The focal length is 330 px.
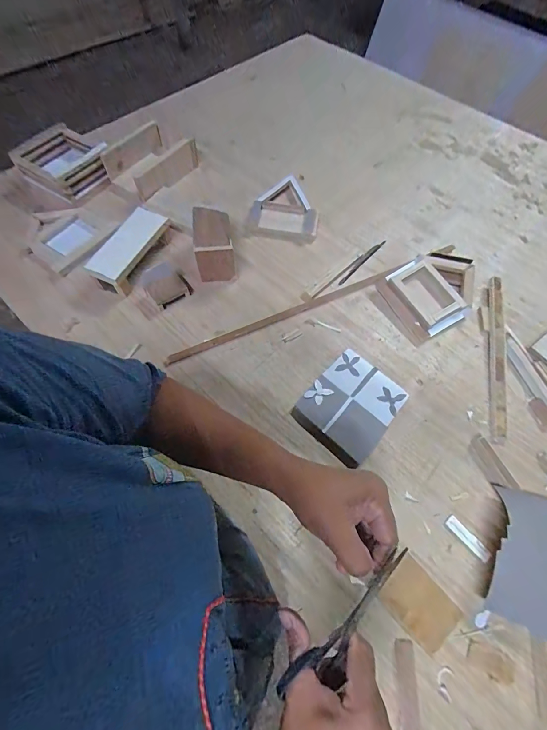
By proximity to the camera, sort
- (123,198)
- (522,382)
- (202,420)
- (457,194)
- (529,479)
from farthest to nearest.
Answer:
(457,194), (123,198), (522,382), (529,479), (202,420)

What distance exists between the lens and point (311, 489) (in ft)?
0.92

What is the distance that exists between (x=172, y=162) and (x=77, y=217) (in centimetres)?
22.1

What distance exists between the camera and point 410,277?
61.0 centimetres

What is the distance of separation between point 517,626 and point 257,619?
32.7 centimetres

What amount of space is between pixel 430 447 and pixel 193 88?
1.05 meters

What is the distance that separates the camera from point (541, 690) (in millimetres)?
368

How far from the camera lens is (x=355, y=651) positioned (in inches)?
10.40

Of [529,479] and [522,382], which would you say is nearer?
[529,479]

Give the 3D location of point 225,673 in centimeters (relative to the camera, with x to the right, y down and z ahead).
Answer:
(-3.4, 22.0, 23.4)

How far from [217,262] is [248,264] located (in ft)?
0.25

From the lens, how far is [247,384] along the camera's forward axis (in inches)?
20.67

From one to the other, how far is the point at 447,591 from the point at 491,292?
49.8 centimetres

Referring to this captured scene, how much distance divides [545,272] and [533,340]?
7.63 inches

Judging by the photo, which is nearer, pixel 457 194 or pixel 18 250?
pixel 18 250

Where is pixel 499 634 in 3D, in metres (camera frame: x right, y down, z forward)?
(0.271, 0.322, 0.393)

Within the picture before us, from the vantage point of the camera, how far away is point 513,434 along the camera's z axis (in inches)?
19.79

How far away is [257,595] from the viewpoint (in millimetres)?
337

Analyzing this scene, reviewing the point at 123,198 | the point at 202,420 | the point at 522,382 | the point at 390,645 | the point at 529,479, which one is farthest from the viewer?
the point at 123,198

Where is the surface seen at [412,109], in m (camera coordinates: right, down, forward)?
(0.364, -0.670, 0.861)

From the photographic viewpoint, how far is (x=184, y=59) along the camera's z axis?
749 mm

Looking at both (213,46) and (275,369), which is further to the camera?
(213,46)

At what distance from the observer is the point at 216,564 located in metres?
0.26
